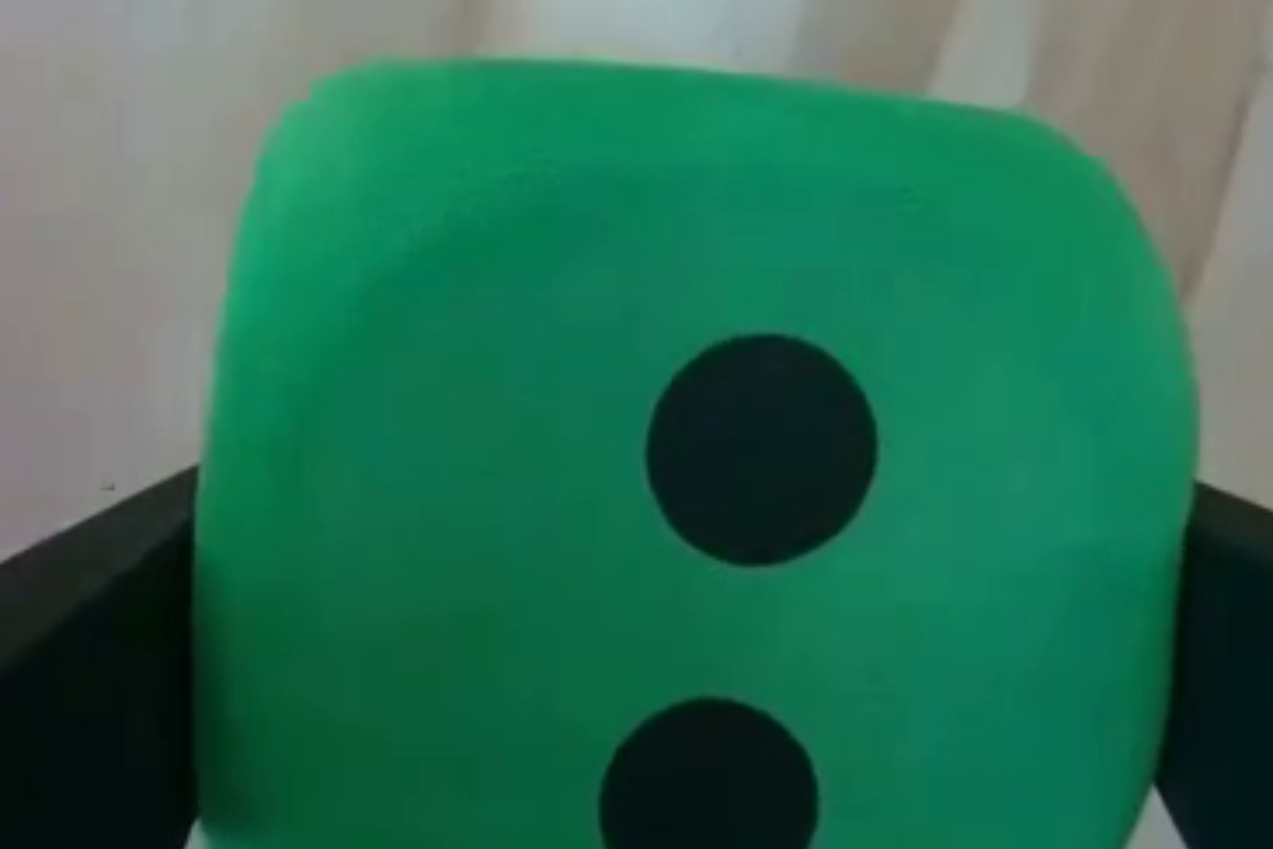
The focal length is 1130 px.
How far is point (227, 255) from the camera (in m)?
0.19
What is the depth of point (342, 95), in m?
0.08
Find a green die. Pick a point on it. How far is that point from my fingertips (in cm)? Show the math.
Where the fingertips would meet: pixel (673, 489), depth ≈ 11.0 cm
Green die: pixel (693, 492), depth ≈ 8.0 cm
Forward = object depth − fingertip depth = 8.0 − 11.0 = -3.0 cm
Right of the fingertips ≈ -0.1 cm
Down from the fingertips ≈ -0.5 cm
Total distance = √(forward² + right² + down²) = √((-3.0)² + (-0.1)² + (-0.5)²) = 3.0 cm
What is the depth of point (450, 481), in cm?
7.9
